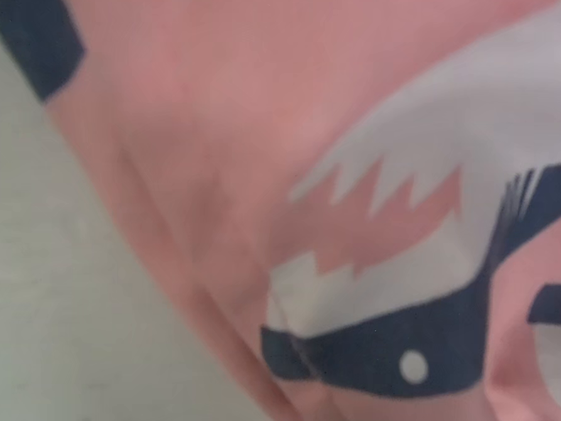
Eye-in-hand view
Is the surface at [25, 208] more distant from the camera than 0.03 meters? yes
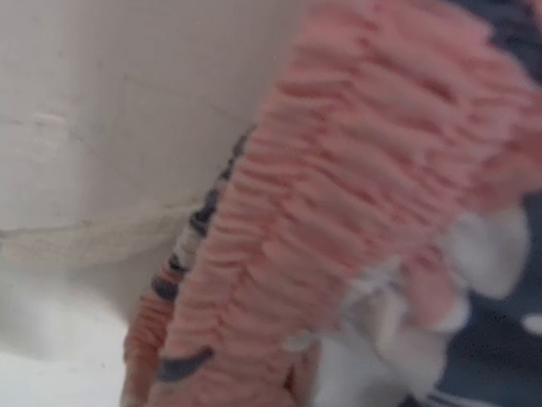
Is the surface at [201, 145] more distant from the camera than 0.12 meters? no
